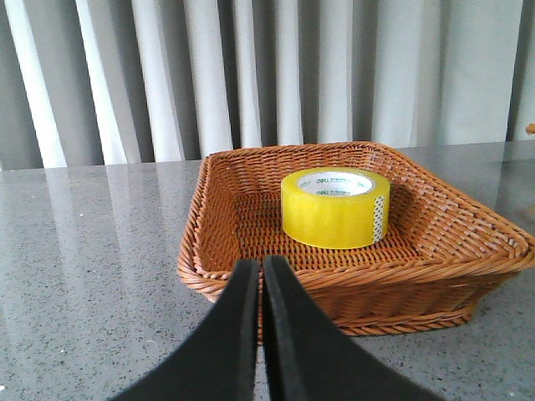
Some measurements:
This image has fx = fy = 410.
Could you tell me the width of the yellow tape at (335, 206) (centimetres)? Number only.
10.5

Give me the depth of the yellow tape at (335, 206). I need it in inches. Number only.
14.9

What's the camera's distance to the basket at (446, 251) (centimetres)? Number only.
35.0

